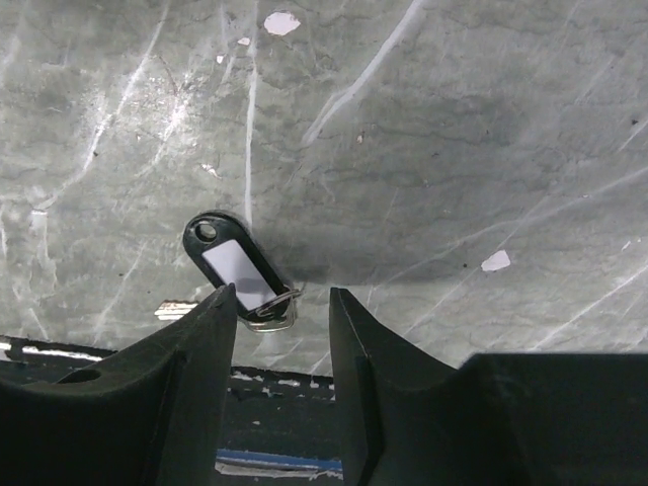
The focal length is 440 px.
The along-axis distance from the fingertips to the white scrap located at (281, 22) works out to 3.1 centimeters.
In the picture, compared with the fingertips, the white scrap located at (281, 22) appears higher.
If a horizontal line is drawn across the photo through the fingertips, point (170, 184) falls above it.
